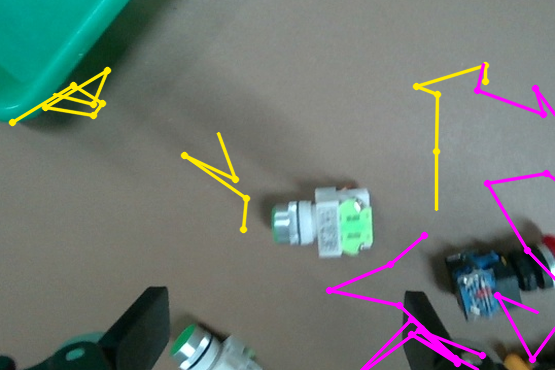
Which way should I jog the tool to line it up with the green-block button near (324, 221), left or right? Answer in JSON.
{"value": "right"}
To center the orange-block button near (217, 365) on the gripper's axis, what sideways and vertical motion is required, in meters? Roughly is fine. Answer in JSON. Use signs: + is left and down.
{"left_m": 0.06, "down_m": 0.09}
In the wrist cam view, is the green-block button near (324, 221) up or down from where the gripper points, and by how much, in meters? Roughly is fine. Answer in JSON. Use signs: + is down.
{"down_m": -0.02}
